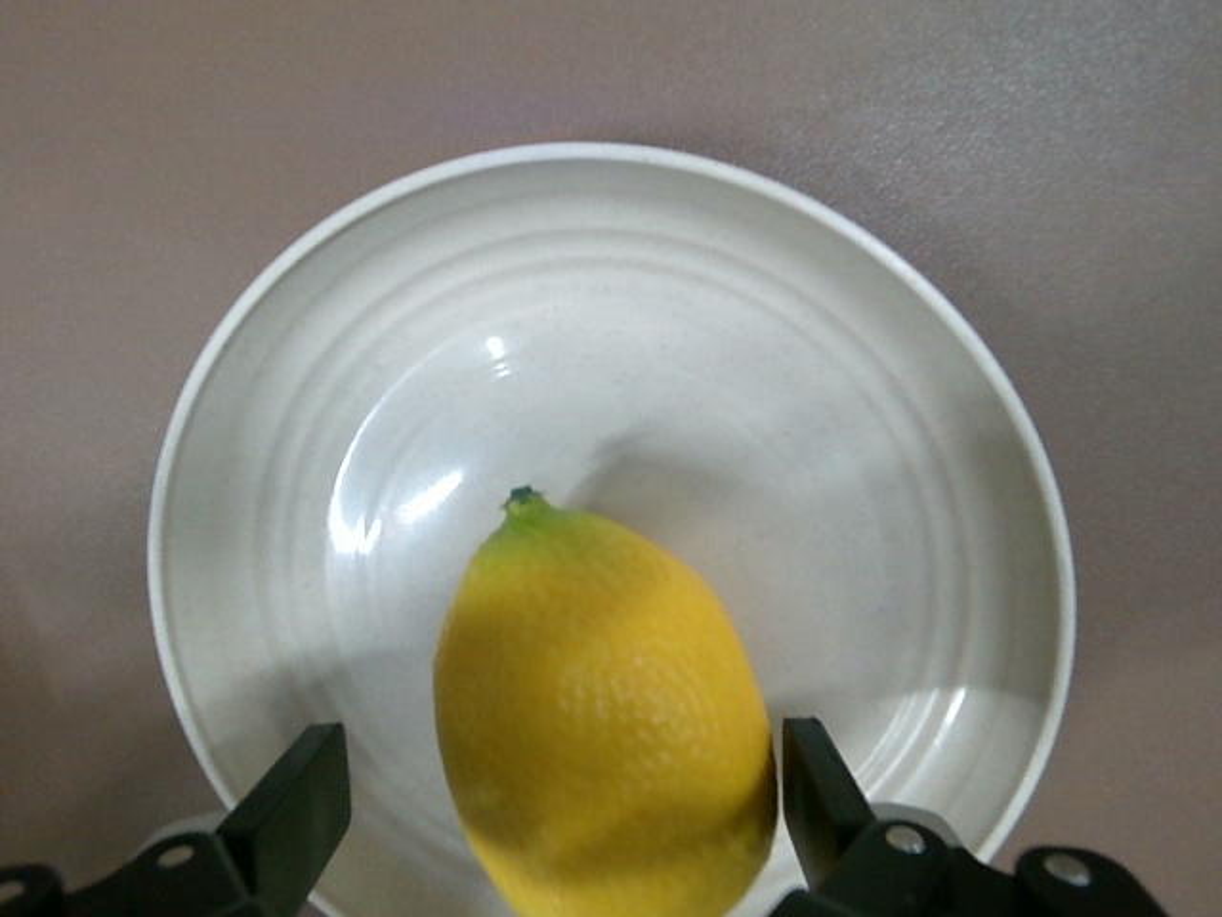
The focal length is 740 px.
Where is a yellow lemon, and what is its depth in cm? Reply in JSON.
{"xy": [602, 709], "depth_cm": 12.4}
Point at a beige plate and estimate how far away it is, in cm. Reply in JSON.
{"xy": [764, 381], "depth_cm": 15.9}
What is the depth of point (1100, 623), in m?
0.169
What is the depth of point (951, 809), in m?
0.161
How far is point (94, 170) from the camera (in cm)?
18.0
